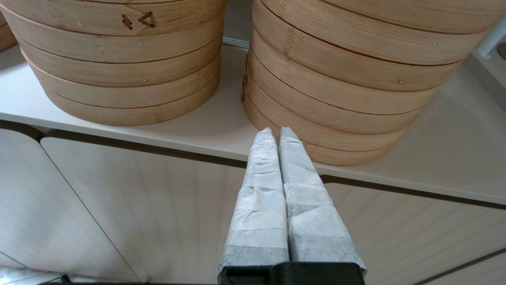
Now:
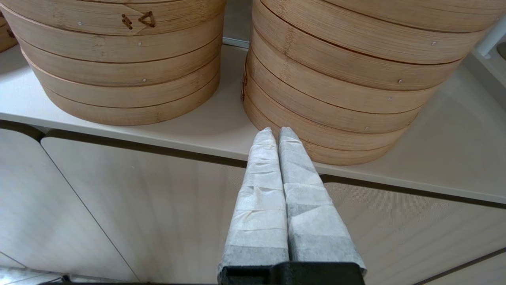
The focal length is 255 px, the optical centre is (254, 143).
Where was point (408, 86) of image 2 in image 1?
[409, 87]
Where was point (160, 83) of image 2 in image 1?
[160, 83]
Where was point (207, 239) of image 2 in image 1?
[207, 239]
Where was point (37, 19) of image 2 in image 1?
[36, 19]
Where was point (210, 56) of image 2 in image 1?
[210, 56]
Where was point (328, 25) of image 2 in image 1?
[328, 25]
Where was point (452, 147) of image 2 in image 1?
[452, 148]
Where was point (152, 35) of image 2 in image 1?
[152, 35]
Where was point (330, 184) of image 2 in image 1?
[330, 185]
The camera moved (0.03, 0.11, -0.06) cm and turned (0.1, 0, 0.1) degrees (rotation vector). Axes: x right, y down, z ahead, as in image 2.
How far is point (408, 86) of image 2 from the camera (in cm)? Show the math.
Match in image 1: (409, 87)
Lens distortion: small
Without the rotation = (409, 87) rotated by (-0.1, 0, -0.1) degrees = (409, 87)
Disparity in x = 409 - 408 = 1 px, too small to triangulate
Depth ≈ 27.9 cm
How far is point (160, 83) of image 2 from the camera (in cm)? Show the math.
Match in image 1: (160, 83)
Lens distortion: small
Without the rotation = (160, 83) rotated by (-0.1, 0, -0.1) degrees = (160, 84)
Disparity in y = 84 - 83 = 1 px, too small to triangulate
Depth ≈ 34.1 cm
